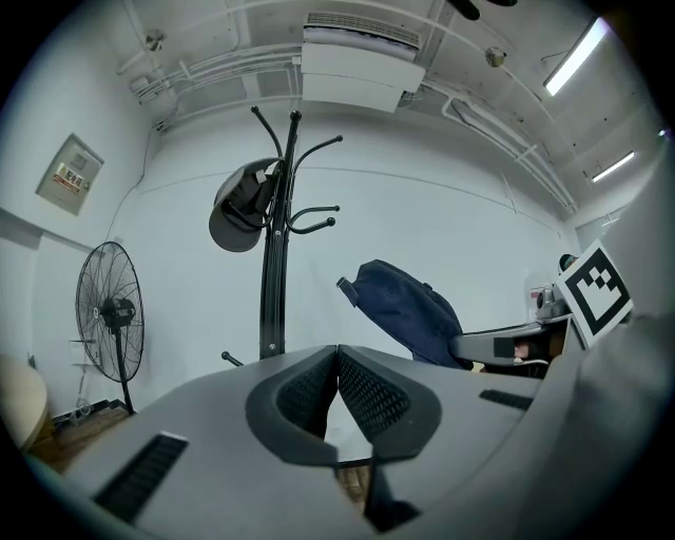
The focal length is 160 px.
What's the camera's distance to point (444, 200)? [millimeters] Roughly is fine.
about 1187 mm
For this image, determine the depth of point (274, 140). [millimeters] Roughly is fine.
about 384 mm
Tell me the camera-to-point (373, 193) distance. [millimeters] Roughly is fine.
about 1117 mm
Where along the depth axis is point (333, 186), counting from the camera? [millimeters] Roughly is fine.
about 1095 mm
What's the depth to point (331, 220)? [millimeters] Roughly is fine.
about 362 mm
